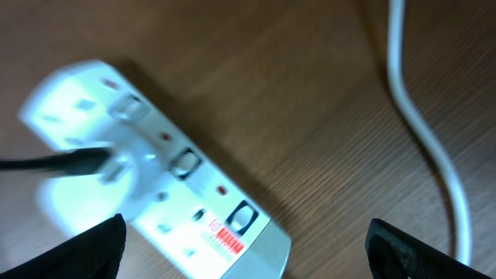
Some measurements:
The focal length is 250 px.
Prompt: If the end effector travels 90 mm straight along where it's pointed, does it stop short of the white socket at (x=155, y=193)? Return a boolean.
Response: false

Prompt: If the end effector travels 60 mm straight along where it's pointed, does it stop short of the black plug at (x=66, y=162)? Return a boolean.
Response: false

Prompt: Gripper aimed at the white socket at (x=155, y=193), within 29 mm? Return a boolean.
Response: false

Prompt: Does reaching the black plug at (x=66, y=162) mean moving the hand left or right?
Response: left

